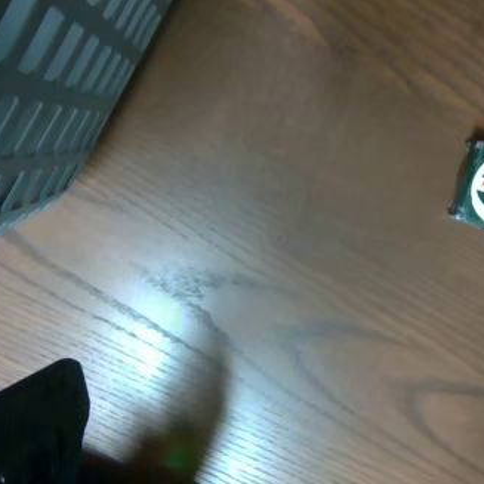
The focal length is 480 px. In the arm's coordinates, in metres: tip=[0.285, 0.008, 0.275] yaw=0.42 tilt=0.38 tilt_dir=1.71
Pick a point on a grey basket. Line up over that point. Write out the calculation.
Grey basket: at (27, 39)
Going straight down, the gripper lands at: (273, 228)
Error right in the image ≈ -0.093 m
Error up in the image ≈ 0.089 m
Image right, in the arm's axes = (cos(yaw), sin(yaw)) = (cos(0.42), sin(0.42)) = (0.913, 0.408)
Image up, in the arm's axes = (-sin(yaw), cos(yaw)) = (-0.408, 0.913)
Move = error right × image right + error up × image up = -0.093 × (0.913, 0.408) + 0.089 × (-0.408, 0.913) = (-0.121, 0.043) m
New position = tip + move = (0.285, 0.008) + (-0.121, 0.043) = (0.164, 0.051) m
Length of the move = √((-0.121)² + 0.043²) = 0.128 m
Lined up to begin with (within 0.02 m)? 0.128 ≥ 0.02, so no
